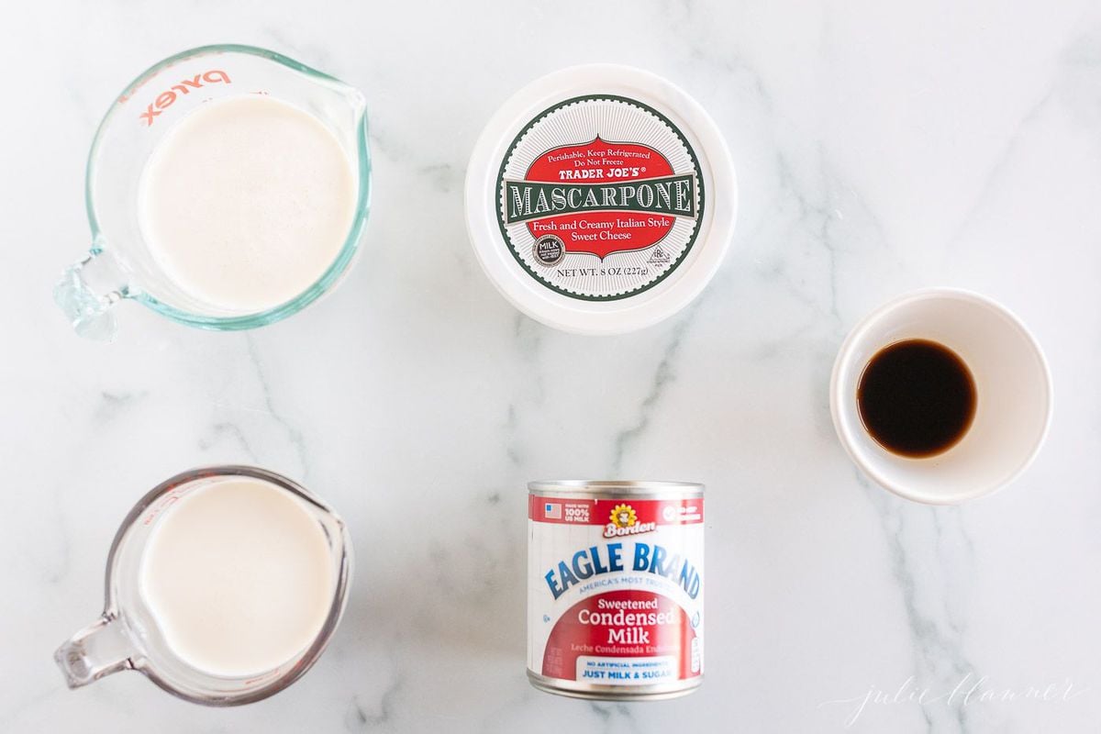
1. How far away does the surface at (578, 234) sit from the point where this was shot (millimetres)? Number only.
595
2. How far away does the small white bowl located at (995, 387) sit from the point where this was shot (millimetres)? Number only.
586
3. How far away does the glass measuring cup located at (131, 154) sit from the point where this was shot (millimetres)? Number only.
585
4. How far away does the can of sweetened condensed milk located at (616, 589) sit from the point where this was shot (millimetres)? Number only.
547
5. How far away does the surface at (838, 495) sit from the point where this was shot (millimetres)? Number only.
612
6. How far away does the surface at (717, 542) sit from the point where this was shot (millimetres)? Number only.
611
